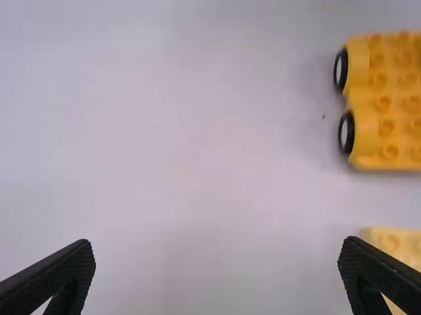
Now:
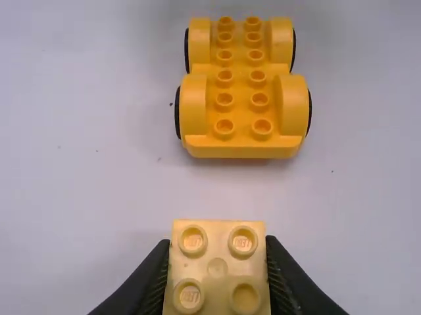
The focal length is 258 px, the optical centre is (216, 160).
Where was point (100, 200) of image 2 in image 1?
[284, 199]
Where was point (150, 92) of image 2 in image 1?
[302, 105]
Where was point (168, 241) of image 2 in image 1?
[360, 239]
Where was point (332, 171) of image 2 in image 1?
out of view
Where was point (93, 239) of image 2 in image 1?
[286, 228]
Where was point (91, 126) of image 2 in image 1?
[260, 138]
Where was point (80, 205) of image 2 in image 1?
[270, 203]
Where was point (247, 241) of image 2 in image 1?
out of view
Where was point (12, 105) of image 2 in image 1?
[192, 119]
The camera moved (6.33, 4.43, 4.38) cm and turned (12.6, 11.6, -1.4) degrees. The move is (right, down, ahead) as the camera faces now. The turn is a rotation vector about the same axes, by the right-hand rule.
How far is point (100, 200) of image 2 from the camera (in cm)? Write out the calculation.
In image 1: (284, 199)
Lens distortion: small
Without the rotation = (284, 199) rotated by (-12.6, -11.6, 1.4) degrees = (231, 259)
Shift in x = 231 - 100 = 131 px
Pixels from centre = 231 - 216 = 15 px
Depth = (focal length · move right - pixels from centre · move ahead) / shift = (258 · 6.33 - 15 · 4.38) / 131 = (1633.14 - 65.7) / 131 = 1567.44 / 131 = 12.0 cm
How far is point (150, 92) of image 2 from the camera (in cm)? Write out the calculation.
In image 1: (302, 105)
Lens distortion: small
Without the rotation = (302, 105) rotated by (-12.6, -11.6, 1.4) degrees = (246, 165)
Shift in x = 246 - 150 = 96 px
Pixels from centre = 246 - 216 = 30 px
Depth = (focal length · move right - pixels from centre · move ahead) / shift = (258 · 6.33 - 30 · 4.38) / 96 = (1633.14 - 131.4) / 96 = 1501.74 / 96 = 15.6 cm
